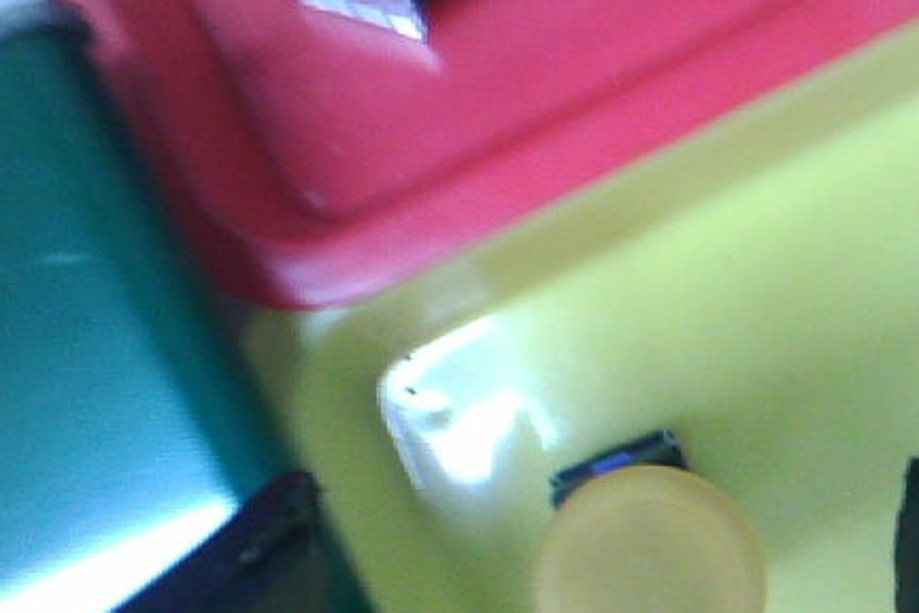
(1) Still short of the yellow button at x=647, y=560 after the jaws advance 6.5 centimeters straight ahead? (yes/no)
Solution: no
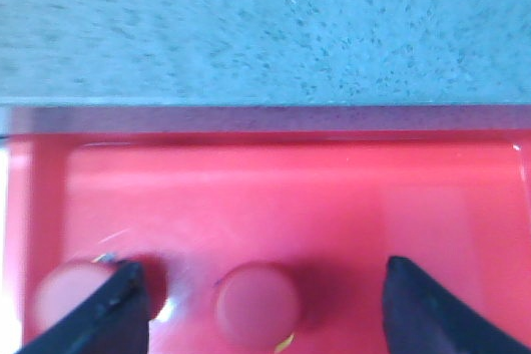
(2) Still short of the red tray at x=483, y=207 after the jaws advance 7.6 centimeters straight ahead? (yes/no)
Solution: yes
